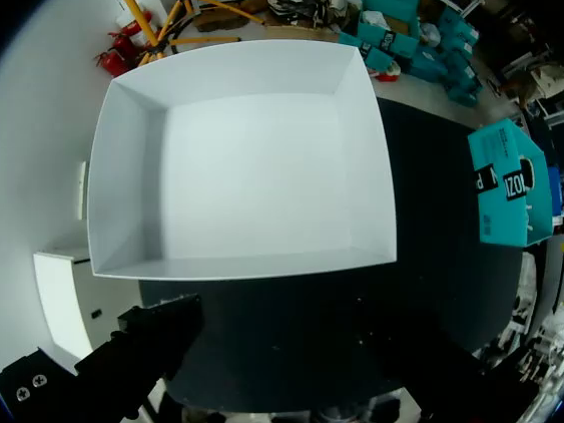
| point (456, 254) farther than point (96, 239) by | 6.0 inches |
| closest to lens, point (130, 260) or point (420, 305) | point (130, 260) |
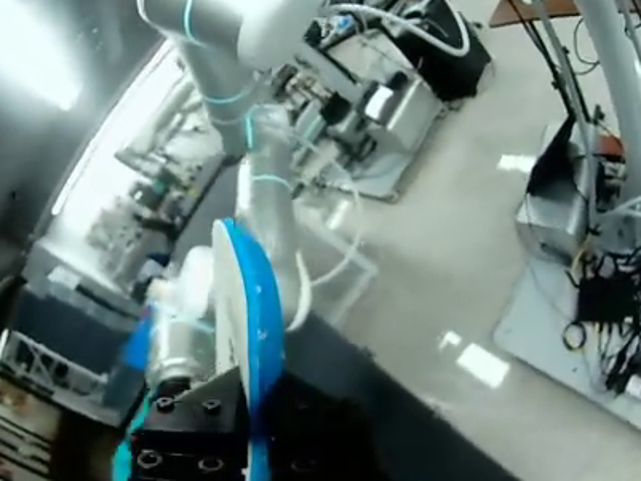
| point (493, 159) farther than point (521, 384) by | 23.8 inches |
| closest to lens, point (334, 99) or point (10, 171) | point (334, 99) |
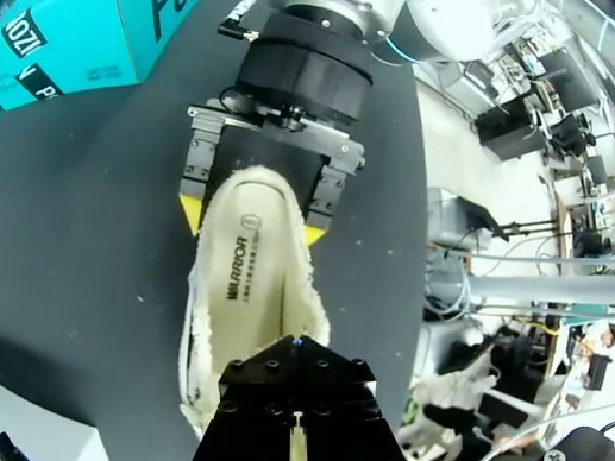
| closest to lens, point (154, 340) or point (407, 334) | point (154, 340) |
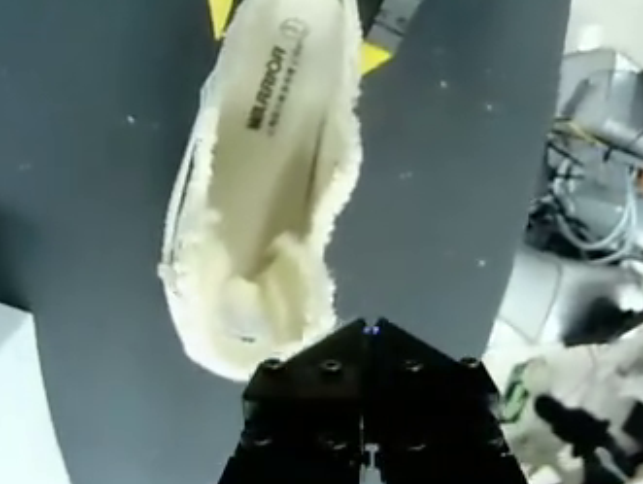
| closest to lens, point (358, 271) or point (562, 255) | point (358, 271) |
